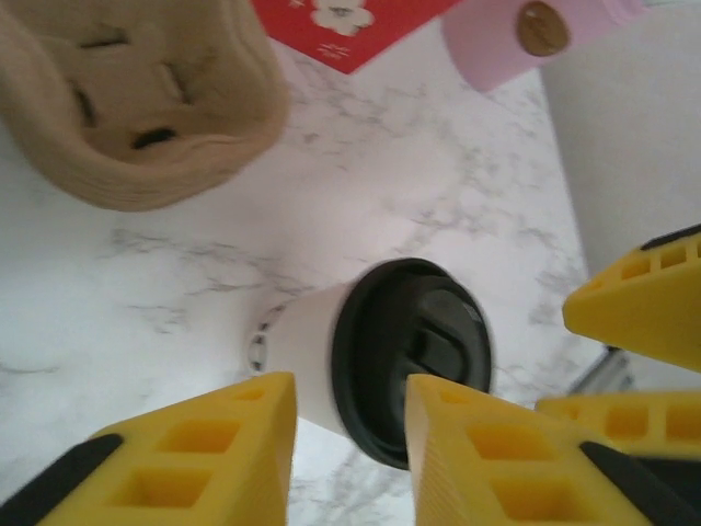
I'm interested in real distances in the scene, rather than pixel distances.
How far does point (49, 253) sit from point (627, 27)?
0.682 meters

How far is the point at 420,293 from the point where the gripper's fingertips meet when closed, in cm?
8.3

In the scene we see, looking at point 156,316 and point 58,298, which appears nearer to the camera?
point 58,298

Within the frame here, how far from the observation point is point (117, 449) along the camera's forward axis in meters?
0.061

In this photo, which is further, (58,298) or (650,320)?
(58,298)

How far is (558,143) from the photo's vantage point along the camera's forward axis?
2.093 feet

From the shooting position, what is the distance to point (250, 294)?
10.16 inches

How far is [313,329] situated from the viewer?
190 mm

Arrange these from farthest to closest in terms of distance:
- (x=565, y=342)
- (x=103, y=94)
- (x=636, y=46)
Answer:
(x=636, y=46) > (x=565, y=342) > (x=103, y=94)

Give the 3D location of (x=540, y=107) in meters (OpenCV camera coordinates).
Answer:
(0.252, -0.201, 0.560)

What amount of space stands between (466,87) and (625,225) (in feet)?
1.091

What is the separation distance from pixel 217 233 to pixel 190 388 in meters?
0.087

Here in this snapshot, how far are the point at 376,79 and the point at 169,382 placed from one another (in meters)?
0.281

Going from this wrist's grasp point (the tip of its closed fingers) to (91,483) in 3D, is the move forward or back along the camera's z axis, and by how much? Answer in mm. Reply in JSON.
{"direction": "back", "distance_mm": 42}

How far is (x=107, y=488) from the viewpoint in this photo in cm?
5.3

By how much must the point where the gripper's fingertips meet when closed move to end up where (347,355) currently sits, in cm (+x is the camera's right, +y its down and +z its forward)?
(-0.1, 0.6, 6.7)

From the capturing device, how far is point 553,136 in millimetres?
576

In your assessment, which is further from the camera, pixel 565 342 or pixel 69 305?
pixel 565 342

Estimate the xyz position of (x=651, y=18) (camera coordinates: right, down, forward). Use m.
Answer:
(0.378, -0.304, 0.533)

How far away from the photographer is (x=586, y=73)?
23.41 inches

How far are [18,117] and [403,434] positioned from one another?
0.172 metres

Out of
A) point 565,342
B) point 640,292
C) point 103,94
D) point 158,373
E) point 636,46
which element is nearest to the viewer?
point 640,292

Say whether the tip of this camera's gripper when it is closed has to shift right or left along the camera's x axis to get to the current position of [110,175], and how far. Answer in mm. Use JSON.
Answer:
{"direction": "left", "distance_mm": 84}

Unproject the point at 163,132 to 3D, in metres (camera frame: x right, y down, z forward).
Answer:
(-0.087, -0.061, 0.201)

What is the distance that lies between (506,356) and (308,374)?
0.302m

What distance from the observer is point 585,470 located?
0.187 ft

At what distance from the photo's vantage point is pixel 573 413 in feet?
0.385
